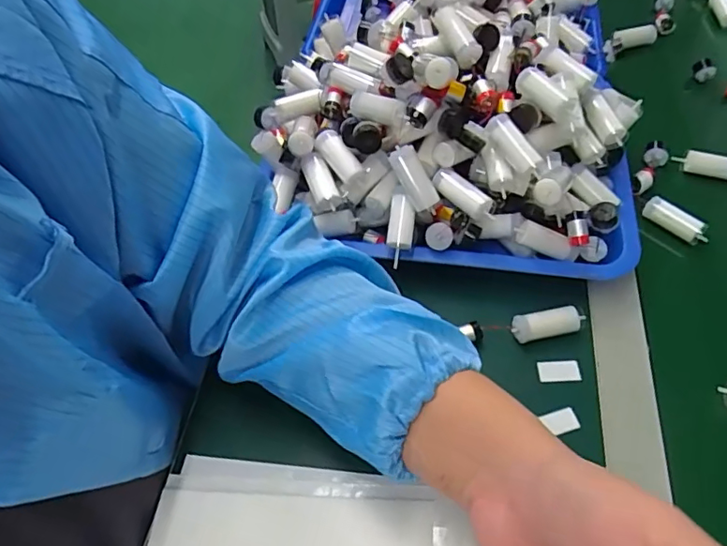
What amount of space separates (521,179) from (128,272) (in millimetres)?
274

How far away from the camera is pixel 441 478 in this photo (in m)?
0.28

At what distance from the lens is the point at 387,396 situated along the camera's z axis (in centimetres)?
28.0

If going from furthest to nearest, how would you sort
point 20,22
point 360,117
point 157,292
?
1. point 360,117
2. point 157,292
3. point 20,22

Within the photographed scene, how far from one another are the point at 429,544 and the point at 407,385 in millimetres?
123

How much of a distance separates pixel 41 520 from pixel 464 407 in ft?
0.69

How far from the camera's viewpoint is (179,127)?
0.30 metres

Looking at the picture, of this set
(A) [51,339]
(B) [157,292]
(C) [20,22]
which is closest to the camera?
(C) [20,22]

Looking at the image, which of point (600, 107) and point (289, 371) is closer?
point (289, 371)

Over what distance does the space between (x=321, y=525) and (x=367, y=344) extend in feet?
0.45

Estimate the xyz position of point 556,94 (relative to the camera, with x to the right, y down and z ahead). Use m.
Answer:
(0.139, -0.128, 0.378)

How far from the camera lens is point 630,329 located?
428 mm

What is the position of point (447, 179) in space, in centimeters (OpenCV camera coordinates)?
(6.6, -7.3, 41.7)

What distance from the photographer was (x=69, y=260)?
0.23 metres

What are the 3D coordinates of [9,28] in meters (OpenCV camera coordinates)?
(-0.131, -0.091, 0.210)

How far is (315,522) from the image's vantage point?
35.3 centimetres

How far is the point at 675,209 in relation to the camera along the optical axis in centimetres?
46.0

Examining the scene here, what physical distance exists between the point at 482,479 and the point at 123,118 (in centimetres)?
24.6

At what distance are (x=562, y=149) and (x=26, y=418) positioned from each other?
388 mm

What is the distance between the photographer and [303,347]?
1.050 feet

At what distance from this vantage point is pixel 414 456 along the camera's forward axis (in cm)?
28.7

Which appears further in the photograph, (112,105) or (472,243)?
(472,243)

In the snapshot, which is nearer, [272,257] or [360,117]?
[272,257]
